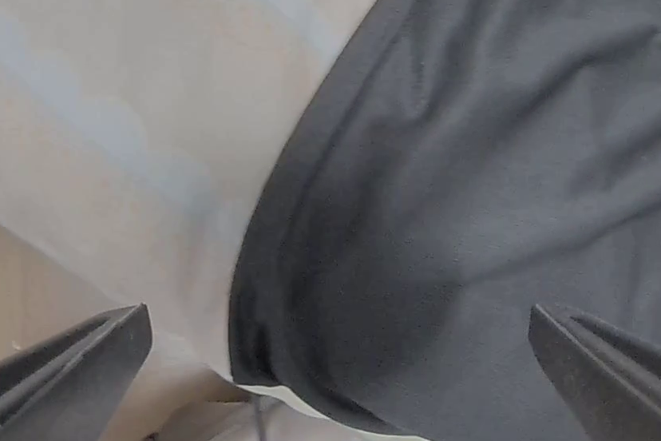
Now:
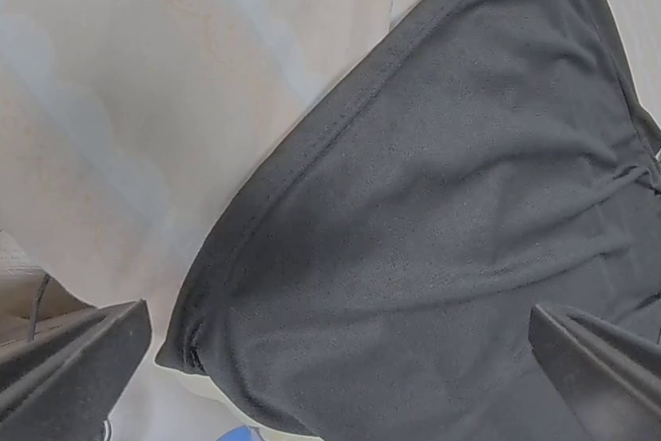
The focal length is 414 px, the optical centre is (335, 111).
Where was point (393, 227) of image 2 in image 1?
[473, 173]
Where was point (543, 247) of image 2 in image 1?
[658, 168]
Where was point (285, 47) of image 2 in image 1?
[303, 15]
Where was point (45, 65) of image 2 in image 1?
[72, 86]
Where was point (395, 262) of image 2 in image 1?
[487, 212]
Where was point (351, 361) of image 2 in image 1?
[465, 336]
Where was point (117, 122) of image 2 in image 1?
[149, 123]
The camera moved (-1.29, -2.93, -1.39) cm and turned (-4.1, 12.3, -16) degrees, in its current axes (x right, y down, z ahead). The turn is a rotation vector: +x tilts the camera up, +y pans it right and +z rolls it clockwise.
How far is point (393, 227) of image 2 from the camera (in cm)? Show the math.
In image 1: (473, 173)
Lens distortion: small
Corrected for the turn = (473, 173) rotated by (4.1, -12.3, 16) degrees = (363, 163)
Disparity in y = 163 - 227 = -64 px
Pixels from centre = 163 - 111 = 52 px
Depth = (focal length × move down - pixels from centre × move ahead) / disparity = (414 × (-2.93) - 52 × (-1.39)) / (-64) = (-1213.02 - (-72.28)) / (-64) = -1140.74 / (-64) = 17.8 cm
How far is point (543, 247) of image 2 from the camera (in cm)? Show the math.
In image 1: (658, 168)
Lens distortion: too large to triangulate
Depth by eye ≈ 24.7 cm
